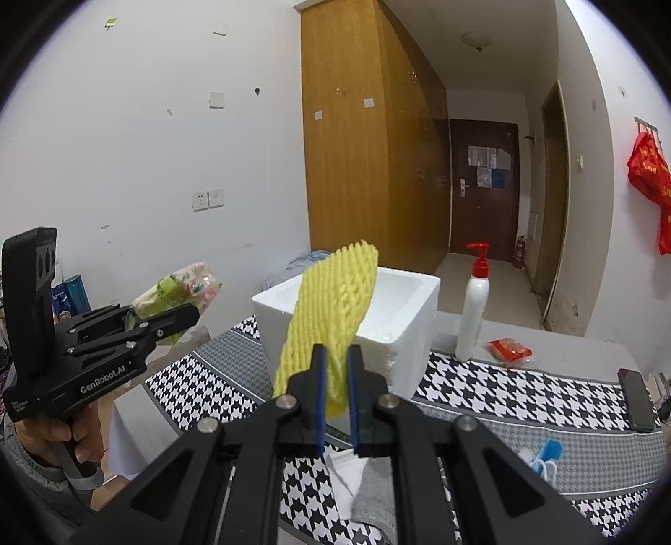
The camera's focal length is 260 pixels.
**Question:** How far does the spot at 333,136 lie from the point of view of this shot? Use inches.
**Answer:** The spot at 333,136 sits about 55.7in away.

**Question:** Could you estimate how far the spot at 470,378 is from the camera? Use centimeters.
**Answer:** The spot at 470,378 sits about 35.2cm away.

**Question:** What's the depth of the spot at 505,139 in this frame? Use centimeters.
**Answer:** Estimated at 257.0cm.

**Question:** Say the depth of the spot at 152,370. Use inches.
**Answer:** Roughly 36.5in.

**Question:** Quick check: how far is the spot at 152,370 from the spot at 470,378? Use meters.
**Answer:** About 1.239m apart.

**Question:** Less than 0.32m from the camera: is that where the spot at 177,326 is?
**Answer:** yes

